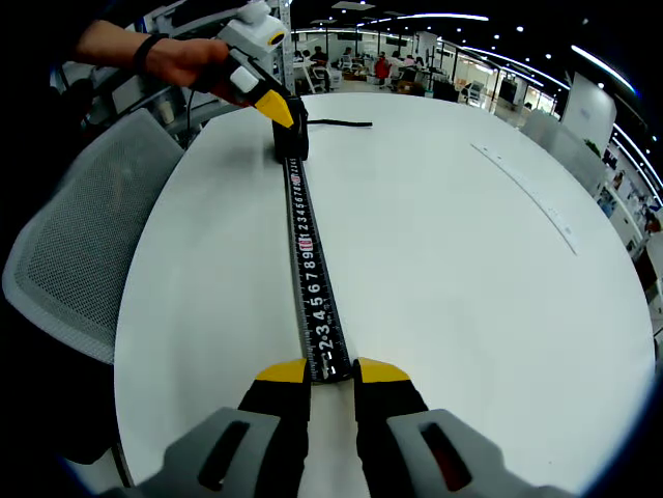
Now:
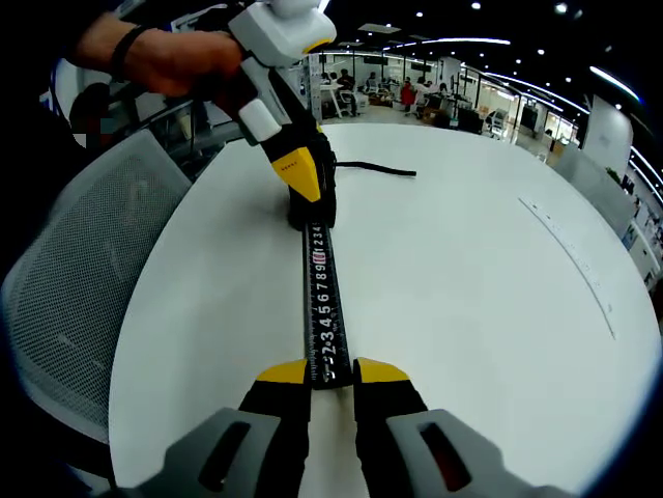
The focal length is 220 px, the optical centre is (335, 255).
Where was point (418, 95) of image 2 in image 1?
[392, 69]
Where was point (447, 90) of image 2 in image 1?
[422, 63]
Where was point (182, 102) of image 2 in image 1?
[161, 89]
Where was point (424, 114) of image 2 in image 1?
[398, 87]
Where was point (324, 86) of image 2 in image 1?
[297, 64]
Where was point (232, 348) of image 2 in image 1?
[232, 238]
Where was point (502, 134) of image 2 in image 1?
[480, 105]
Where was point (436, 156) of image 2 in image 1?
[395, 115]
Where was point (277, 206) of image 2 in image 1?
[261, 154]
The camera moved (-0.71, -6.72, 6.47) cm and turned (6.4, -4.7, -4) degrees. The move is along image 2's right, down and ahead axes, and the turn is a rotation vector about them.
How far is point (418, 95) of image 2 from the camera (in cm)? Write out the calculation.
Same point in image 1: (392, 69)
Lens distortion: too large to triangulate
Estimated depth ~ 376.6 cm
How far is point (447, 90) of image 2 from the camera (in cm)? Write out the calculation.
Same point in image 1: (422, 63)
Lens distortion: too large to triangulate
Estimated depth ~ 359.5 cm
